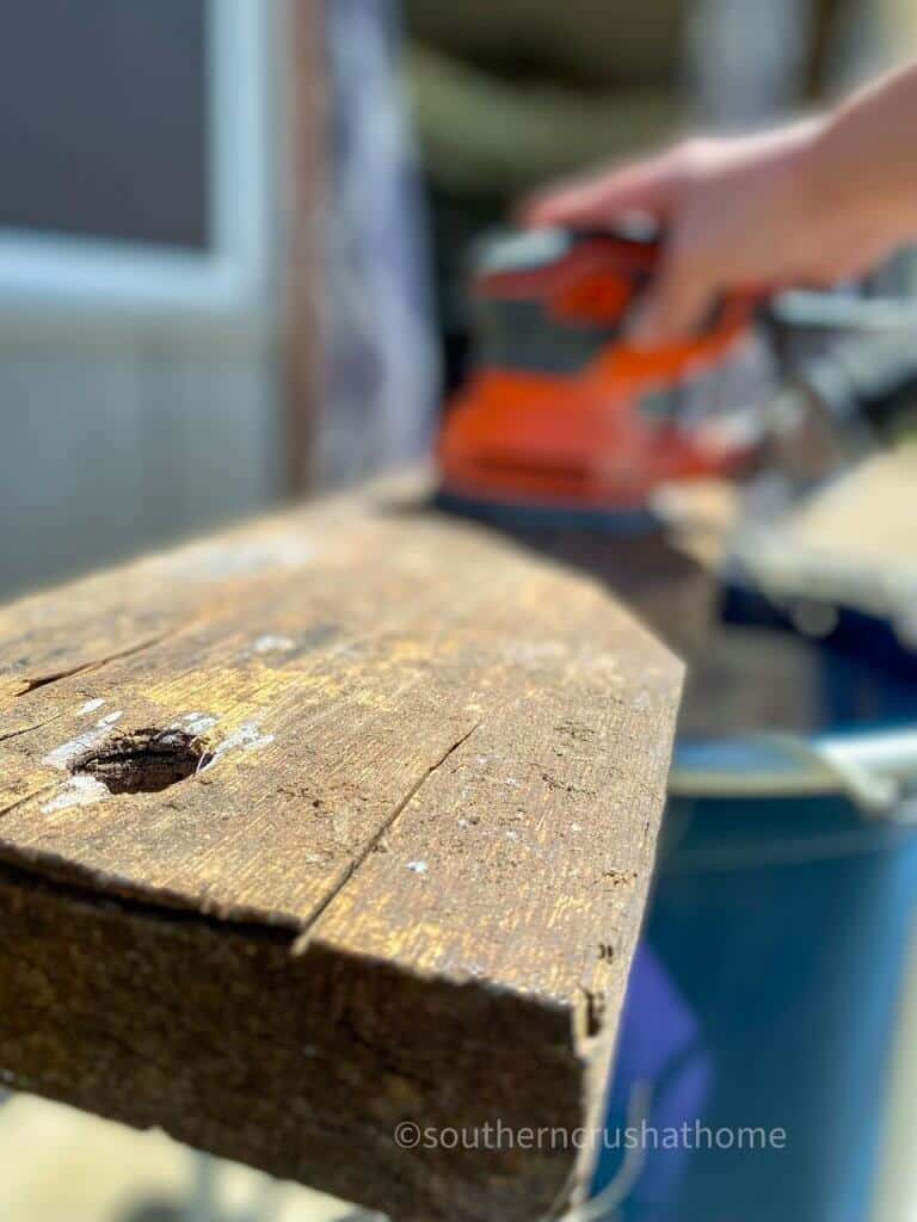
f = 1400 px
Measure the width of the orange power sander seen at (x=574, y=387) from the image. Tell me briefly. About 12.8 cm, judging by the image.
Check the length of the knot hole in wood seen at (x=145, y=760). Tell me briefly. 3.5 cm end to end.
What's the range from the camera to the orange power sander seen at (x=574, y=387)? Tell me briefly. Roughly 63.2 cm from the viewpoint.
